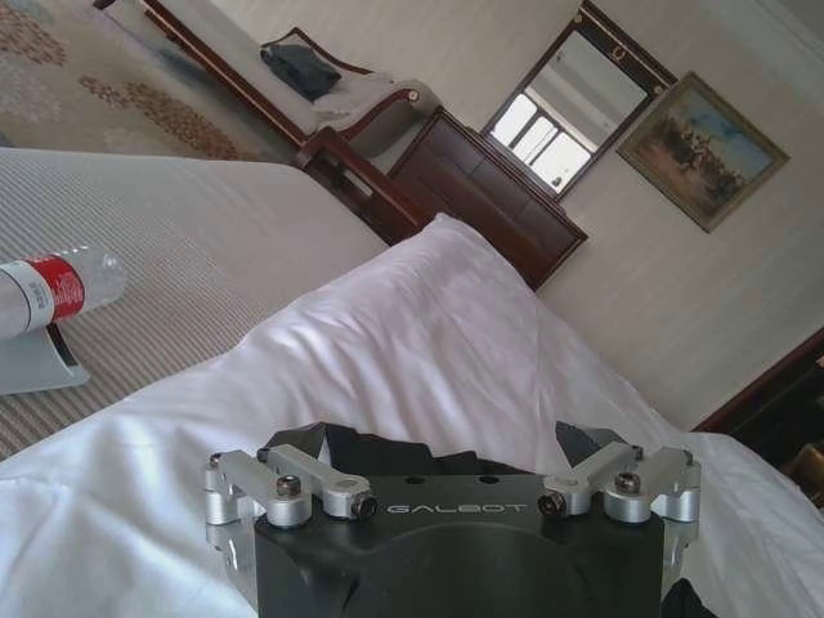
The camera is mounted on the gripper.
Tell which is farther away: the black fabric located at (296, 65) or the white sheet located at (430, 346).
The black fabric.

The black fabric located at (296, 65) — real length (m)?
0.42 m.

